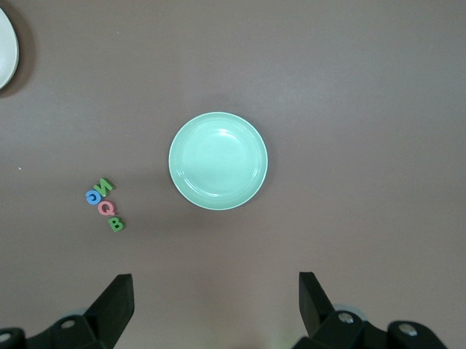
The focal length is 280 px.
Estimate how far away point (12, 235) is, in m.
0.622
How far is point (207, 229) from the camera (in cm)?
61.4
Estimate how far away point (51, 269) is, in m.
0.634
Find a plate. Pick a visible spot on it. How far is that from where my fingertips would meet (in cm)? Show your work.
Where the fingertips would meet: at (216, 278), depth ≈ 16.4 cm
Plate: at (217, 156), depth ≈ 58.5 cm
Forward = object depth − fingertip depth = 58.5 − 16.4 = 42.1 cm
Right of the fingertips ≈ -2.5 cm
Down from the fingertips ≈ -9.9 cm
Distance = √(forward² + right² + down²) = √(42.1² + (-2.5)² + (-9.9)²) = 43.3 cm
